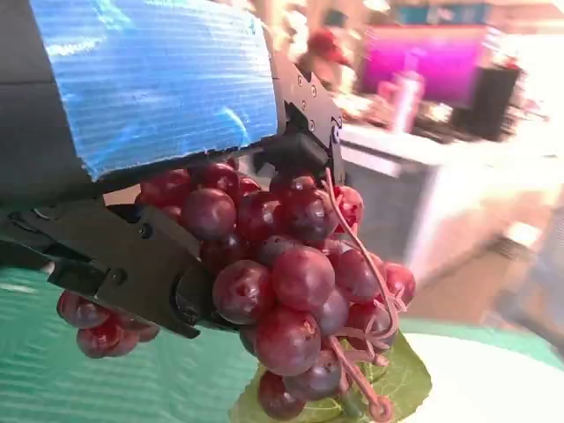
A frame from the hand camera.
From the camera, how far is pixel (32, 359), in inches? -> Roughly 11.0 inches from the viewpoint.
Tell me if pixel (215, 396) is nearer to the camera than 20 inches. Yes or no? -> yes
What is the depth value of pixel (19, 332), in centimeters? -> It's roughly 30.5 centimeters from the lens.
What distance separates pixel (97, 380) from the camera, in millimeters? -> I'd estimate 270 millimeters.
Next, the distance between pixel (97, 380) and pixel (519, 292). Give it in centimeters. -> Best guess: 111.9 centimeters.
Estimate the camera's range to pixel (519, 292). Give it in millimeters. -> I'd say 1000 millimeters.
